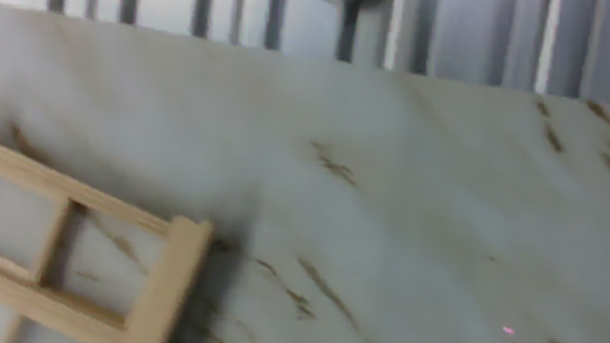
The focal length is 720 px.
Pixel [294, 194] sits 39.2 cm from the camera.
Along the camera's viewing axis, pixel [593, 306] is 37.7 cm out.
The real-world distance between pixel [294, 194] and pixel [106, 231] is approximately 10.6 cm.
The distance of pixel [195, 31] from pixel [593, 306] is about 25.8 cm.
